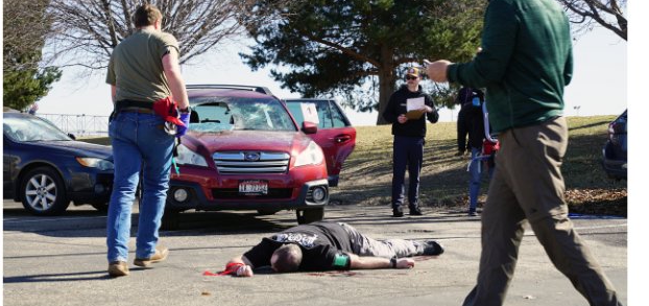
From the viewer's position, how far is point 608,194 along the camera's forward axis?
15547 mm

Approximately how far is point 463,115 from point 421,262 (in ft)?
22.6

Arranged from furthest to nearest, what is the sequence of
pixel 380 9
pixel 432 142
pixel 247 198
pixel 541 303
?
pixel 380 9
pixel 432 142
pixel 247 198
pixel 541 303

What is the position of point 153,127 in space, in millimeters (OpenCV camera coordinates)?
(-1270, -186, 7590)

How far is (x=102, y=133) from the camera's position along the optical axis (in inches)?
1766

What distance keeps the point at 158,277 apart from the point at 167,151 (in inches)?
37.5

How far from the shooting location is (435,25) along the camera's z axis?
35.4 m

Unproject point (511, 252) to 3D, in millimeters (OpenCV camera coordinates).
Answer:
(911, 482, 4977)

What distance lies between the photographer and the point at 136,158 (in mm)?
7632

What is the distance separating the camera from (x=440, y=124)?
31.4m

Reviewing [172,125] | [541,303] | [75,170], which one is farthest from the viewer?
[75,170]

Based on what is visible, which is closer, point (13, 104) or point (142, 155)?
point (142, 155)

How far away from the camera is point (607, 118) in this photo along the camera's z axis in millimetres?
28168

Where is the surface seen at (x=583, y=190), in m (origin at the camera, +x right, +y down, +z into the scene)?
(4.16, 0.60, 16.43)

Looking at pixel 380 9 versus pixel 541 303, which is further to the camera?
pixel 380 9

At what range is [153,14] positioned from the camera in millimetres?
7802

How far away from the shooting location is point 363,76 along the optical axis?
41021 millimetres

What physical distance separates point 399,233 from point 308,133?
1.73m

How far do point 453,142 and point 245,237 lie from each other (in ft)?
46.8

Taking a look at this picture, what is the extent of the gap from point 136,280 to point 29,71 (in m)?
32.9

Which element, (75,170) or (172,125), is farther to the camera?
(75,170)

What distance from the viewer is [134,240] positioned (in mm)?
10333

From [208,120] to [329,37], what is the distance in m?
26.6
